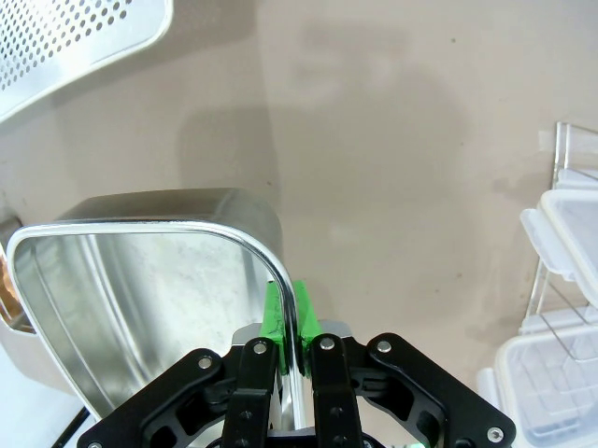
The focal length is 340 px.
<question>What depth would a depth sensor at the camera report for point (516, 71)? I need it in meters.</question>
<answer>0.220m</answer>
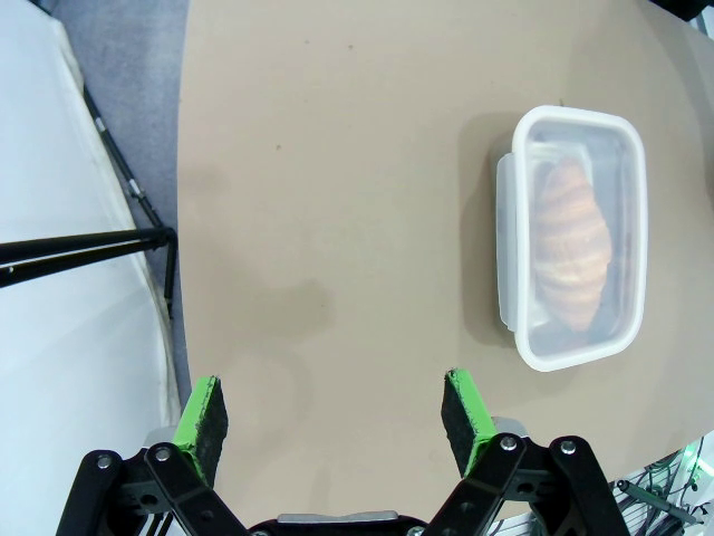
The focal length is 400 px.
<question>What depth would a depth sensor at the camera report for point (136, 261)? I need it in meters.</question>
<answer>0.983m</answer>
